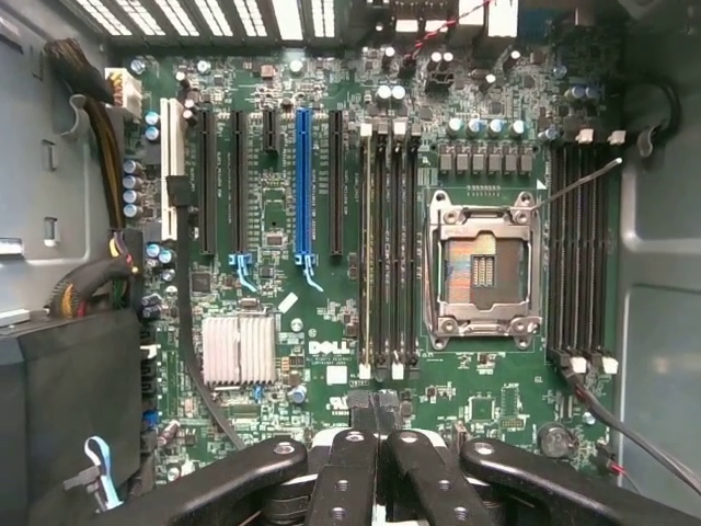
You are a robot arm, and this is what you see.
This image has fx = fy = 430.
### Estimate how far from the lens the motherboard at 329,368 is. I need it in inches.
11.1 in

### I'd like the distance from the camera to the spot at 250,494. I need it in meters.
0.090 m

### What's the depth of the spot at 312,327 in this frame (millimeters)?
282 mm

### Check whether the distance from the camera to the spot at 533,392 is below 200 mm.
no

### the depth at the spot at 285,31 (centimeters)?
25.7 cm

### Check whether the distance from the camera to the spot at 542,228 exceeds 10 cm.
yes

